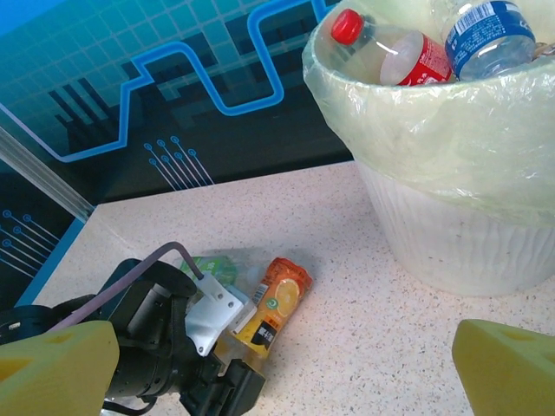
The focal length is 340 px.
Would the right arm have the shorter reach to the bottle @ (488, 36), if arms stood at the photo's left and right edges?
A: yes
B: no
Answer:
A: yes
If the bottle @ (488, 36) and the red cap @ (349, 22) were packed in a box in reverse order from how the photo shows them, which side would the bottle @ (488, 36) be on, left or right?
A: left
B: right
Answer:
A: left
